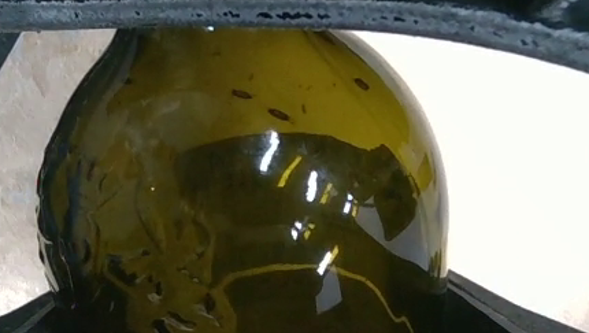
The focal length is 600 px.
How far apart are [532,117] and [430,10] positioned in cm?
22.9

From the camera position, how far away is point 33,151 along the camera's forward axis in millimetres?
192

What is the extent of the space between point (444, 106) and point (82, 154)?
0.189 meters

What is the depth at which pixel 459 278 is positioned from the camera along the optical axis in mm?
126

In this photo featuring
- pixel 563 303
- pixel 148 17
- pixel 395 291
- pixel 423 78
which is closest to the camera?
pixel 148 17

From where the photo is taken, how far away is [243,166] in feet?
0.279

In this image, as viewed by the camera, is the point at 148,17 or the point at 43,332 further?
the point at 43,332

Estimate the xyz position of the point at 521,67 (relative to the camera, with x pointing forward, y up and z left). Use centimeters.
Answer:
(26.4, 4.4, -10.0)

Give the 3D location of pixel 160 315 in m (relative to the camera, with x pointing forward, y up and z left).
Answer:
(0.092, -0.023, 0.021)

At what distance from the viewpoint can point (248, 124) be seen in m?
0.085

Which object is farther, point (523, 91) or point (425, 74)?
point (523, 91)

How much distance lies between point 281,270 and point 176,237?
1.6 centimetres

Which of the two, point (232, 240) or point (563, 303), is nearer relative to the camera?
point (232, 240)

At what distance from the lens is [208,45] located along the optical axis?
0.086 meters

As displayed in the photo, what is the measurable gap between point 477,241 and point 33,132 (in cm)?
19.0

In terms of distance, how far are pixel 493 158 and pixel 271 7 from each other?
21.9cm

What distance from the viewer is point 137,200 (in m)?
0.088

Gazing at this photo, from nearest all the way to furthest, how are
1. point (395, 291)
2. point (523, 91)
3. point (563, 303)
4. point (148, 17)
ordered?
point (148, 17) → point (395, 291) → point (523, 91) → point (563, 303)

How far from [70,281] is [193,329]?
0.023m

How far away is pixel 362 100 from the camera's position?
9.2 cm

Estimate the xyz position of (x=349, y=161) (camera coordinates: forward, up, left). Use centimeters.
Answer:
(9.0, 0.1, -0.8)

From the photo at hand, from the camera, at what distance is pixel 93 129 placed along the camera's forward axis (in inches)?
3.53

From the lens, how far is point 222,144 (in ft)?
0.278
